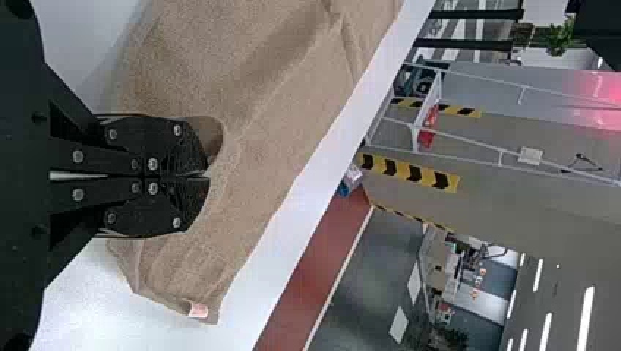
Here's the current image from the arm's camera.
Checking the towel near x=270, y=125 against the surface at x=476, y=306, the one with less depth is the towel near x=270, y=125.
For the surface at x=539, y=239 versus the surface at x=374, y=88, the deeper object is the surface at x=539, y=239.
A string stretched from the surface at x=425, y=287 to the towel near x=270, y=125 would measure 9.16 m.
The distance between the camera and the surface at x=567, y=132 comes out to 2.10 m.
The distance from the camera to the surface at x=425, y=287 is 8.48 m.
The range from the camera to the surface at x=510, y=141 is 2.20 m.
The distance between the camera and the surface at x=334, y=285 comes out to 3.03 m.
